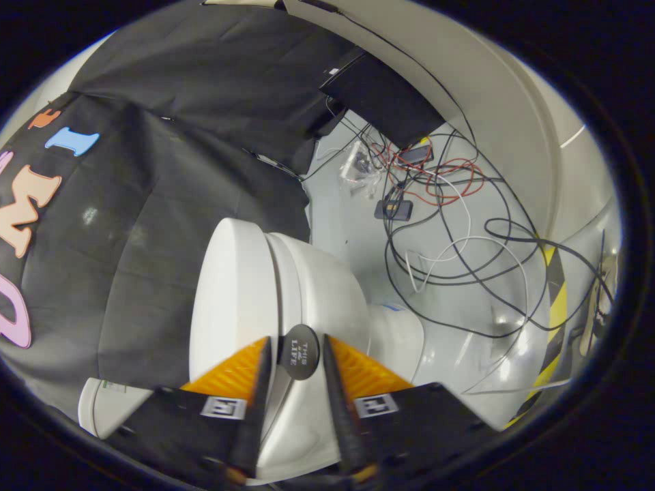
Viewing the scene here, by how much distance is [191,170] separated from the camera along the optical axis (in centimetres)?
73.6

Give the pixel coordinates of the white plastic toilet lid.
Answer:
[230,293]

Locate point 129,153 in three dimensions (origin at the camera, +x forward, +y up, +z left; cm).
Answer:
(53.4, 43.6, 74.6)

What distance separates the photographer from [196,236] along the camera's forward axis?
2.218 ft

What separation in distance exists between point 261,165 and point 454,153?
90.4 cm

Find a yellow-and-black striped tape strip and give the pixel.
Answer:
[556,307]

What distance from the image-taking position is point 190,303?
0.579m

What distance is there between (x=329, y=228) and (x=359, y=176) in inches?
10.14

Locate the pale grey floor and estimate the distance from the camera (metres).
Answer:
(350, 225), 0.777 metres

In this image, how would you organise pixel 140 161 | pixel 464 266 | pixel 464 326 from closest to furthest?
pixel 464 326, pixel 464 266, pixel 140 161

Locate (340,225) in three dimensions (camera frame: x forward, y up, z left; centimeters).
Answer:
(82.5, 8.6, -5.0)

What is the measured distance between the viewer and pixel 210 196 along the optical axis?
0.767 meters

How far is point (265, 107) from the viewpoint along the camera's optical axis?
0.812 m

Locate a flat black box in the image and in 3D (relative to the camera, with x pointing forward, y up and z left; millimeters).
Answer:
(384, 99), at (449, 437, -163)

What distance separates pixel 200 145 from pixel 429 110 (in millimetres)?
932

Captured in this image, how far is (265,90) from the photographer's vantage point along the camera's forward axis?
2.380 feet

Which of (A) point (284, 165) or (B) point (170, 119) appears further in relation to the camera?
(A) point (284, 165)

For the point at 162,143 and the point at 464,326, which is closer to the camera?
the point at 464,326

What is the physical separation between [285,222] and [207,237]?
1.276ft

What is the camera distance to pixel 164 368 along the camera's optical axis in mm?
426

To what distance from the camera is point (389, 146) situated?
68.6 cm
